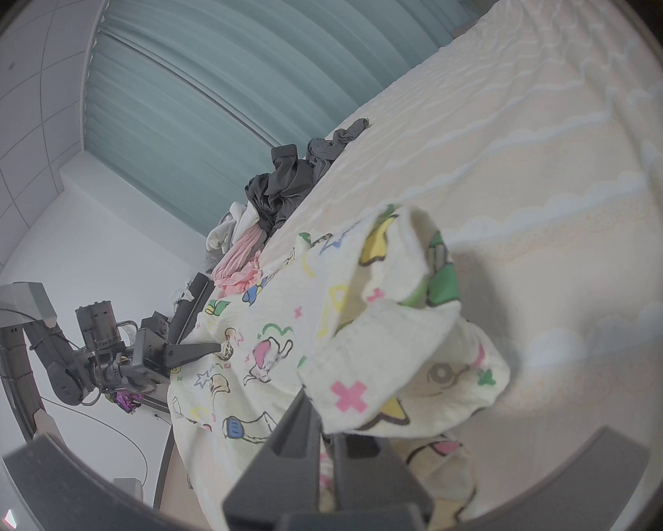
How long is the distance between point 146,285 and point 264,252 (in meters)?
2.360

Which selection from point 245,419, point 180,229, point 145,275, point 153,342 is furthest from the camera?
point 180,229

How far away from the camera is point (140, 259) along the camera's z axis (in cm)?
177.9

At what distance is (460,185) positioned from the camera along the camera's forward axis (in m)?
0.144

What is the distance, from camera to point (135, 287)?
66.54 inches

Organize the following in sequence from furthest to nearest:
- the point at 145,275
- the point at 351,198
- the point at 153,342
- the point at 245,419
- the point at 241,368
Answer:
the point at 145,275
the point at 351,198
the point at 153,342
the point at 241,368
the point at 245,419

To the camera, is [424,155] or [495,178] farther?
[424,155]

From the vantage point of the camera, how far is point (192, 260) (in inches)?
84.27

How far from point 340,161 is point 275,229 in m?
0.250

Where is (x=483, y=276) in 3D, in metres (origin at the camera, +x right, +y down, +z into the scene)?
(0.085, 0.005, 0.097)

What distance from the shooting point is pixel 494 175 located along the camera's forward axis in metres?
0.122

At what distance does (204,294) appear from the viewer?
2.121 metres

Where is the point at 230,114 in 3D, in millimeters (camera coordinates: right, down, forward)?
(-726, -1120, 1170)

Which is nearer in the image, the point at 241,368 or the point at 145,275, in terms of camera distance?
the point at 241,368

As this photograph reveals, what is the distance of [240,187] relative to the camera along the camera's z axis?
67.05 inches

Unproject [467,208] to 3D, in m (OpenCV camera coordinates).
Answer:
(0.098, -0.042, 0.128)

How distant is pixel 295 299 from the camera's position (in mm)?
103

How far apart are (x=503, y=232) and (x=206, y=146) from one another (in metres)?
1.991

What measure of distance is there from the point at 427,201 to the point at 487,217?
0.060 meters

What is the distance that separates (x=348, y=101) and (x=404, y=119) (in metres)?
1.062

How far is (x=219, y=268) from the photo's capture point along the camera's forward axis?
0.482 m

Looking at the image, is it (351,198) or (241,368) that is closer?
(241,368)

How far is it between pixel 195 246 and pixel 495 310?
277.4 cm
